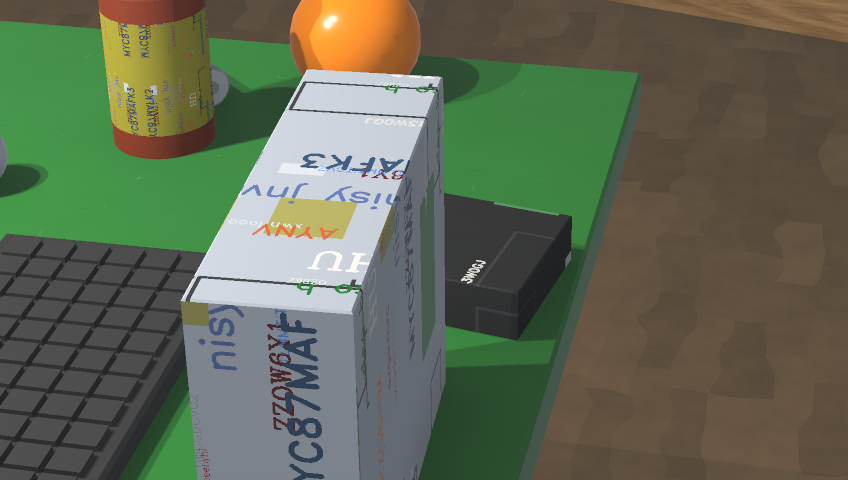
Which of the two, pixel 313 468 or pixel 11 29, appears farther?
pixel 11 29

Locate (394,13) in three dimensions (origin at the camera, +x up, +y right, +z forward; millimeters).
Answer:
(138, -18, 1074)

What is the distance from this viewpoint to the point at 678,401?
231.8 centimetres

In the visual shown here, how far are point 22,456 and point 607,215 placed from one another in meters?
0.401

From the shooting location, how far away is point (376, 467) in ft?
2.170

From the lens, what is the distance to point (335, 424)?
0.617 meters

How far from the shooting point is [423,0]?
3.549m

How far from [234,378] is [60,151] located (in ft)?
1.566

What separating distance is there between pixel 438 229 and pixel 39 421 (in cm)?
19.7

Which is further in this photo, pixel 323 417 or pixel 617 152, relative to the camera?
pixel 617 152

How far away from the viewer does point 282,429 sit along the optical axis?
0.622 meters

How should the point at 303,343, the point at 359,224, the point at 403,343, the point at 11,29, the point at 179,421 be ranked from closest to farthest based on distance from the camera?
the point at 303,343
the point at 359,224
the point at 403,343
the point at 179,421
the point at 11,29

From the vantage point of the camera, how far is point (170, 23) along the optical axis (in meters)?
1.006

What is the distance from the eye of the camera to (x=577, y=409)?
230.5 centimetres

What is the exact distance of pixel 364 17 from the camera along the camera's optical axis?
1.065m

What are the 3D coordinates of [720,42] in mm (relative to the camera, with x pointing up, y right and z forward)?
(375, 563, 3345)

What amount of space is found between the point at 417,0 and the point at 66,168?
255.9 cm
